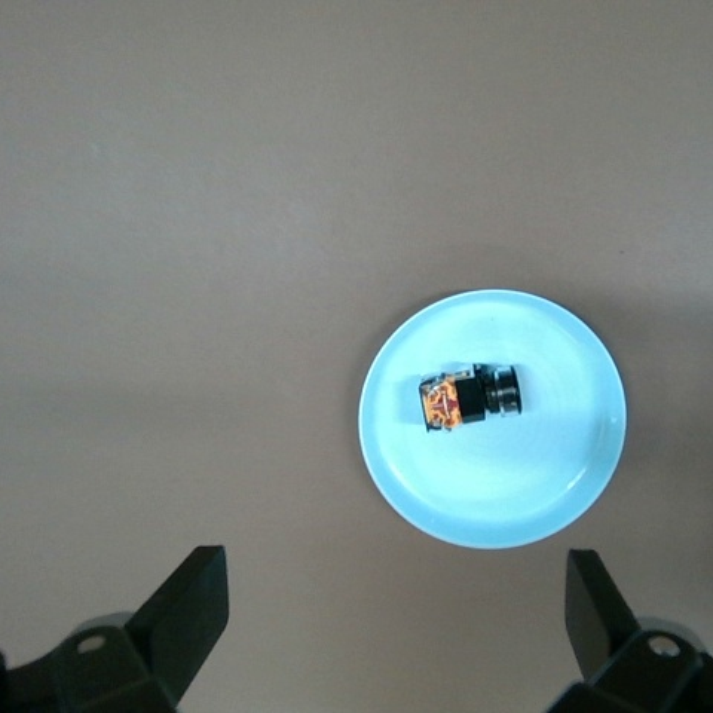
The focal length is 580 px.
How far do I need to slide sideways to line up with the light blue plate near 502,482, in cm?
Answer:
6.2 cm right
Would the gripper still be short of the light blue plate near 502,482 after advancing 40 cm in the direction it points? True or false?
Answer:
false
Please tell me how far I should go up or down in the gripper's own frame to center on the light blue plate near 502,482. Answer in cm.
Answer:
4.8 cm down
